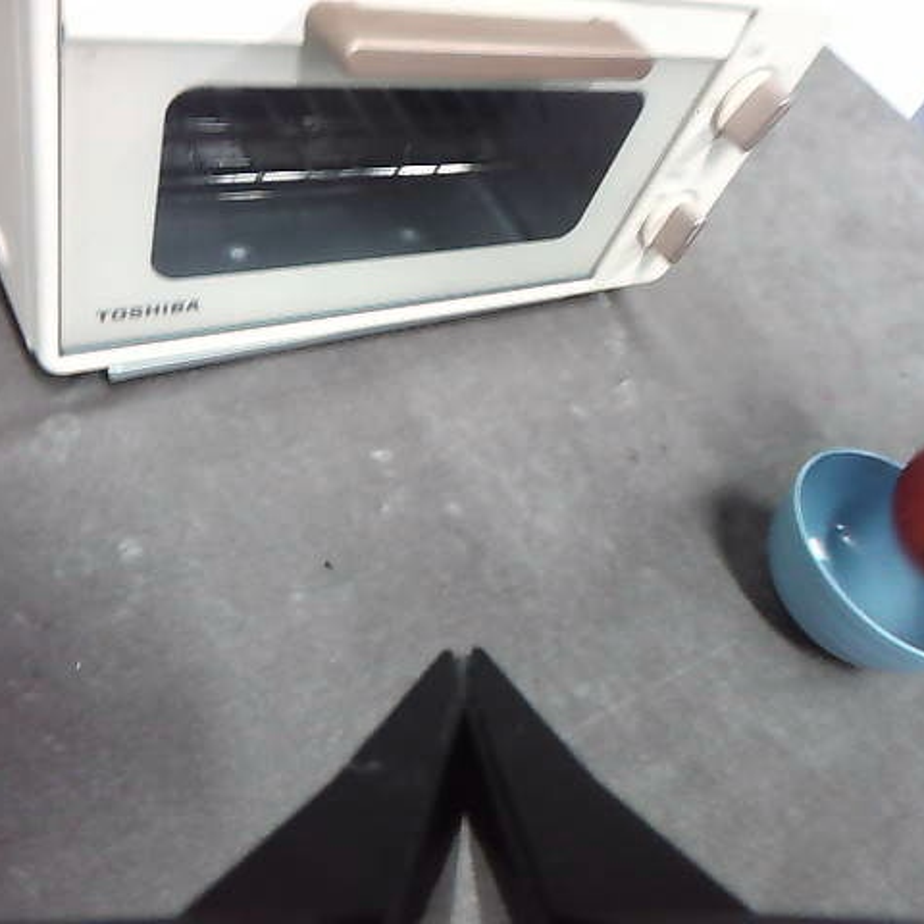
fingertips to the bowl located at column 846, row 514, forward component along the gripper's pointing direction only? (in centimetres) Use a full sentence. The bowl located at column 846, row 514 lies ahead of the gripper tips, along the gripper axis, by 34.0 centimetres.
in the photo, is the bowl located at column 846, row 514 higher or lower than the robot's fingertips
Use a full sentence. The bowl located at column 846, row 514 is higher in the photo.
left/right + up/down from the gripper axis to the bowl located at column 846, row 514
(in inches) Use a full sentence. The alignment correction needed for the bowl located at column 846, row 514 in the gripper's own frame is 8.2 inches right and 5.0 inches down.
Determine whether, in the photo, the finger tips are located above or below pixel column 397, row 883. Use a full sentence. In the photo, the finger tips are above pixel column 397, row 883.
